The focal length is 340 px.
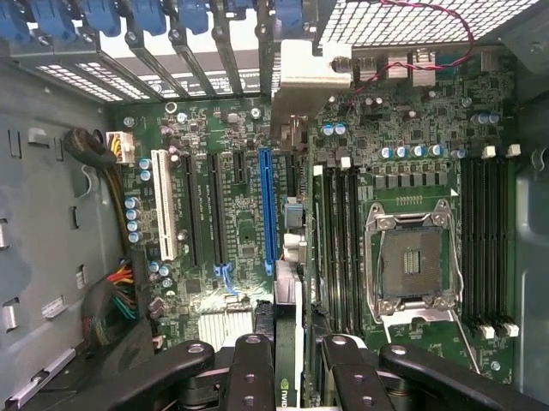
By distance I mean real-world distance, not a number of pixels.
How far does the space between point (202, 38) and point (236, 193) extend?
0.133 metres

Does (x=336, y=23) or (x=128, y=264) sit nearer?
(x=336, y=23)

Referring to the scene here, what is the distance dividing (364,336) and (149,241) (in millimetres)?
194

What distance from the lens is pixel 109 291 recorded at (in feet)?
0.734

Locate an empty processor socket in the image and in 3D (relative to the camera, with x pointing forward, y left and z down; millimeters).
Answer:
[412,258], at (281, -116, 41)

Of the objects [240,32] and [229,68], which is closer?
[240,32]

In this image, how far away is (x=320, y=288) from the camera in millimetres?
280

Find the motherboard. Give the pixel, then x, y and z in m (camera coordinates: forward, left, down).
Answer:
(232, 223), at (0.276, 0.033, 0.012)

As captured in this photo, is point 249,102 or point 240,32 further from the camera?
point 249,102

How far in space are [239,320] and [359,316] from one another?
0.101 metres

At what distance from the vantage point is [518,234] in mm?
282

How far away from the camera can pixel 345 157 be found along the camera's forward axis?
0.255m

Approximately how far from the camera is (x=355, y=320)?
28.4 cm

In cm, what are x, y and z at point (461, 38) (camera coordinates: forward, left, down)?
(22.5, -12.7, -11.6)

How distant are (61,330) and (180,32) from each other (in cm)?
17.5

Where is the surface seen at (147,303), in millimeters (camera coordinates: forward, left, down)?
(270, 101, 76)

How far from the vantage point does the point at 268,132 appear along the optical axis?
0.270m

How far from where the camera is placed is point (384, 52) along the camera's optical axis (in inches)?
9.39

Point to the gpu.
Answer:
[288,258]

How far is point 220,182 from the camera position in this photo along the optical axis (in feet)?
0.886
